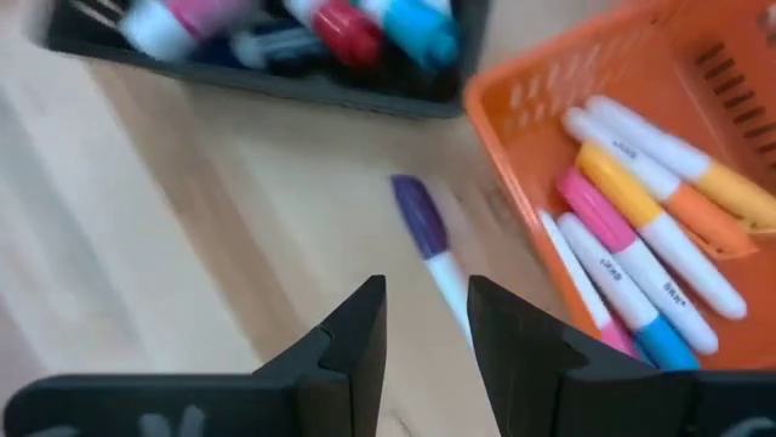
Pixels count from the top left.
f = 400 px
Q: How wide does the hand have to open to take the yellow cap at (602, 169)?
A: 1.1 cm
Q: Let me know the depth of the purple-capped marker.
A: 16.4 cm
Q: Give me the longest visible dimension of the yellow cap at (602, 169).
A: 3.8 cm
